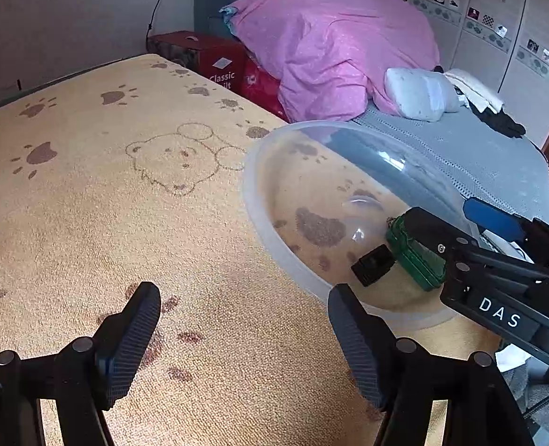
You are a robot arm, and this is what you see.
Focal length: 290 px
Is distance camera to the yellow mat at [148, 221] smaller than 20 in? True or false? true
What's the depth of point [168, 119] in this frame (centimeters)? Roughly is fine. 31 cm
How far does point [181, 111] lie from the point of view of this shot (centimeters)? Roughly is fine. 32 cm
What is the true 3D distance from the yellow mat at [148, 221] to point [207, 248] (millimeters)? 53 mm
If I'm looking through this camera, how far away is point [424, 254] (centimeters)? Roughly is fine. 21 cm
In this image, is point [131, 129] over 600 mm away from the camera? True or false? false
